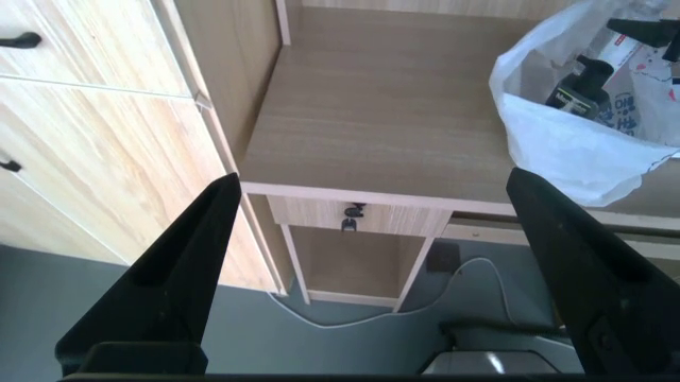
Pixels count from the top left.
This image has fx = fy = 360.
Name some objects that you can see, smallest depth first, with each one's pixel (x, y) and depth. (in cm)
wooden drawer: [122, 44], 38.1 cm
white plastic bag: [594, 163], 43.6 cm
wooden drawer: [651, 244], 55.0 cm
wooden drawer: [294, 211], 58.0 cm
wooden cabinet: [123, 166], 59.1 cm
wooden cabinet: [28, 221], 93.8 cm

